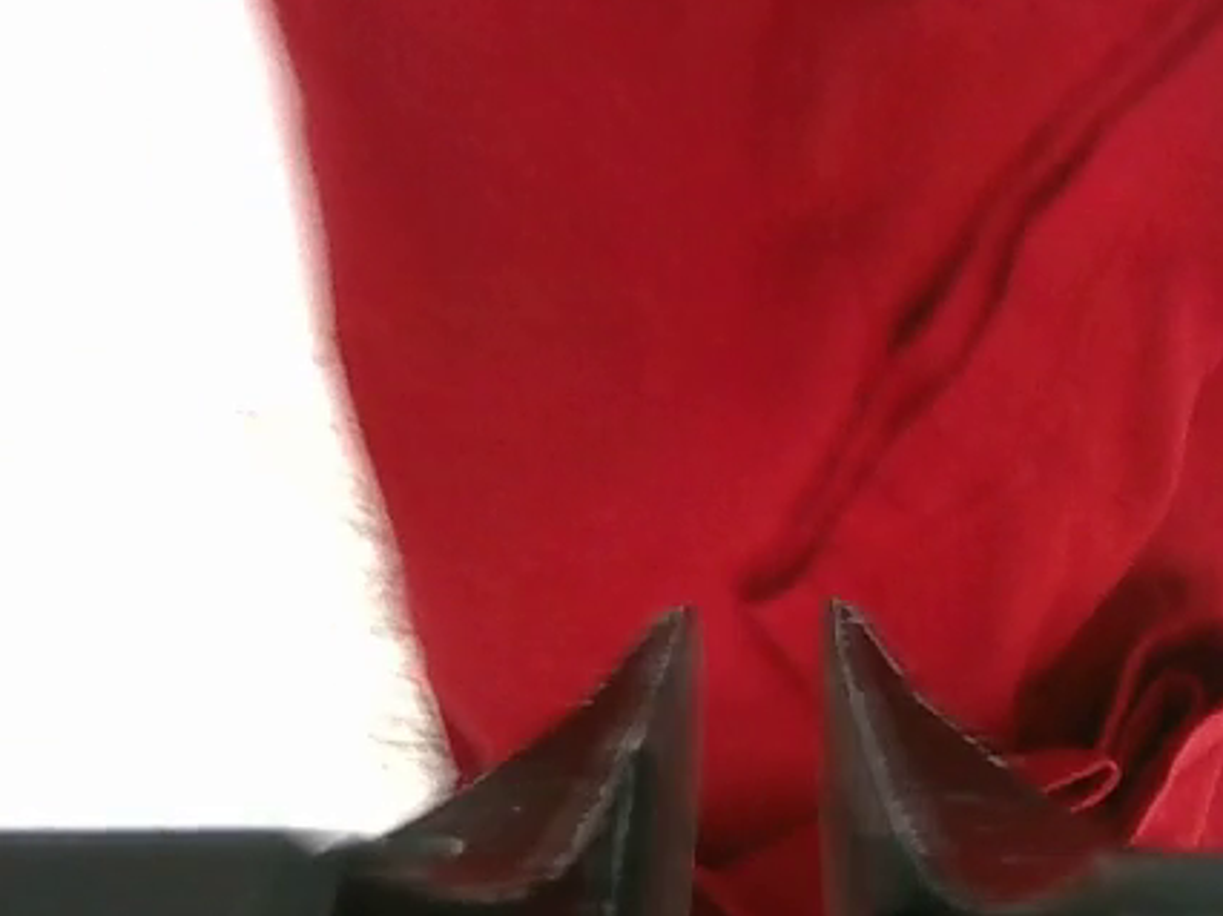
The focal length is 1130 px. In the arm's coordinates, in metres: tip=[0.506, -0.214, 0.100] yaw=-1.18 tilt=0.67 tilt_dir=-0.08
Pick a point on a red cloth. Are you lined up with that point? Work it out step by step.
Red cloth: pixel (816, 170)
Where the gripper would land if it went straight down: (628, 481)
Offset right in the picture ~ 0.039 m
Offset up in the picture ~ 0.056 m
Picture right, in the arm's axes = (cos(yaw), sin(yaw)) = (cos(-1.18), sin(-1.18)) = (0.381, -0.925)
Picture up, in the arm's axes = (-sin(yaw), cos(yaw)) = (0.925, 0.381)
Move = offset right * picture right + offset up * picture up = 0.039 * (0.381, -0.925) + 0.056 * (0.925, 0.381) = (0.067, -0.015) m
Target = tip + move = (0.506, -0.214) + (0.067, -0.015) = (0.573, -0.229) m
Distance to move = sqrt(0.067**2 + (-0.015)**2) = 0.069 m
Lined up (within 0.02 m)? 0.069 >= 0.02, so no
